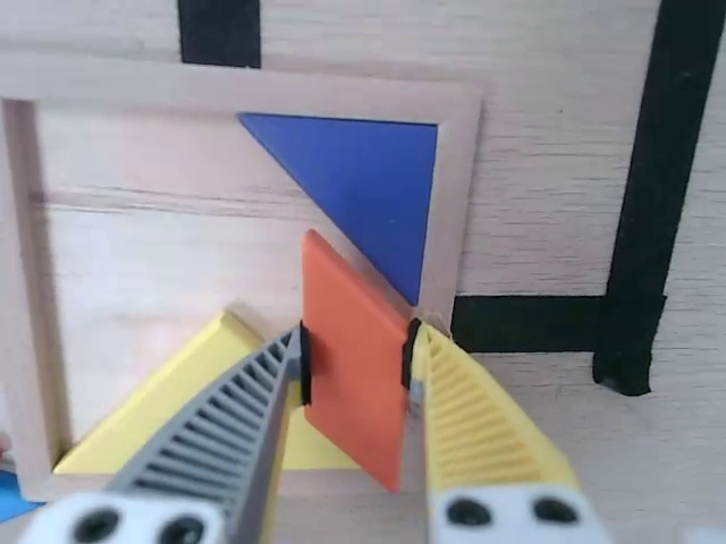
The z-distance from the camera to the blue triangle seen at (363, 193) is thirteen centimetres.
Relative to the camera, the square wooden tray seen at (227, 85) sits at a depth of twelve centimetres.
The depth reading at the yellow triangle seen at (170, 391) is fifteen centimetres.
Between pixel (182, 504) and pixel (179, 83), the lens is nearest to pixel (182, 504).
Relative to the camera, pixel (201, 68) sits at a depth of twelve centimetres.
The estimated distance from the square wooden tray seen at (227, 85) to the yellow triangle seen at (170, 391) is nine centimetres.
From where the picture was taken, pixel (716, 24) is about thirteen centimetres away.
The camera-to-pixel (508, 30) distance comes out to thirteen centimetres.
